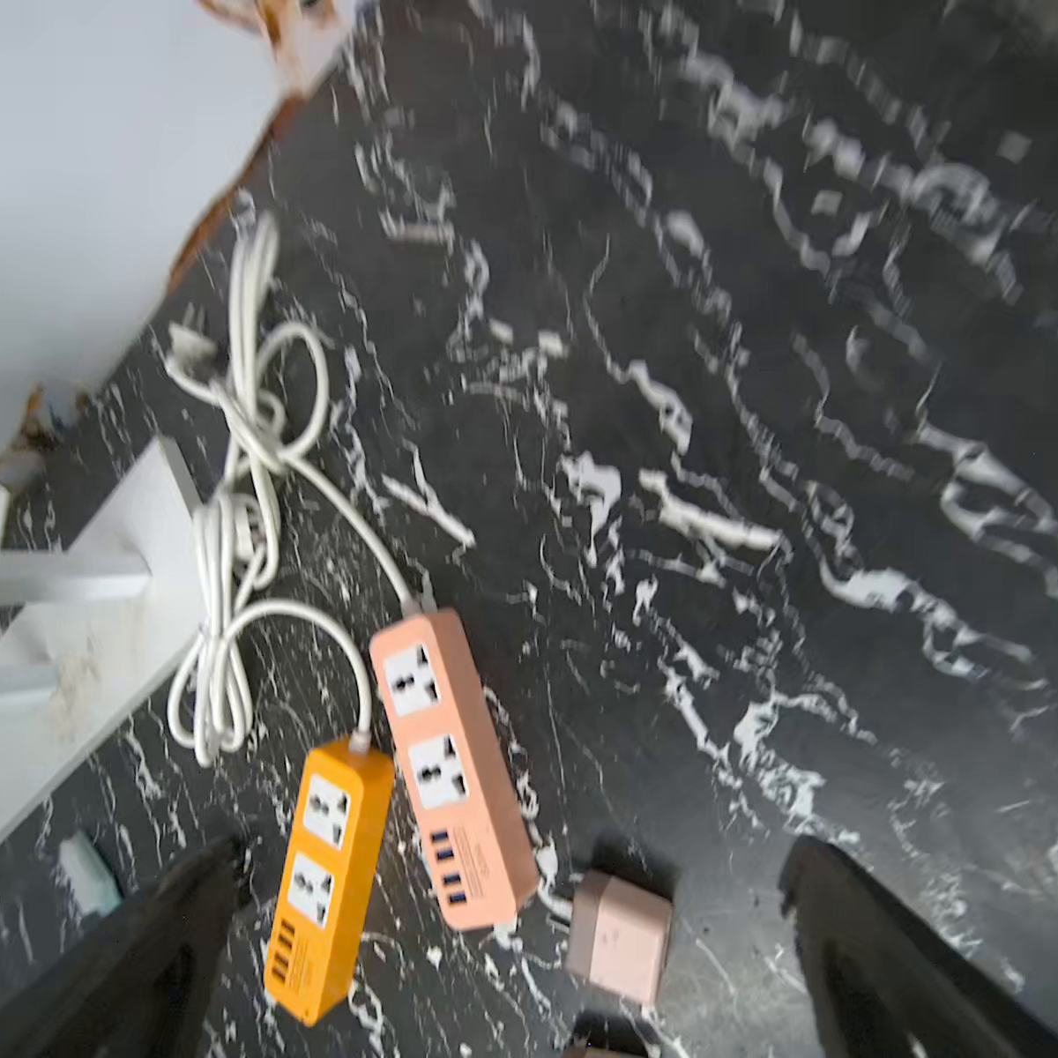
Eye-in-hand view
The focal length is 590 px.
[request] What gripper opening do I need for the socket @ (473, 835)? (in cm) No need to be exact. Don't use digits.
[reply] Six centimetres
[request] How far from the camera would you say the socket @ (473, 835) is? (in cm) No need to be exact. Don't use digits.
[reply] Thirty-two centimetres
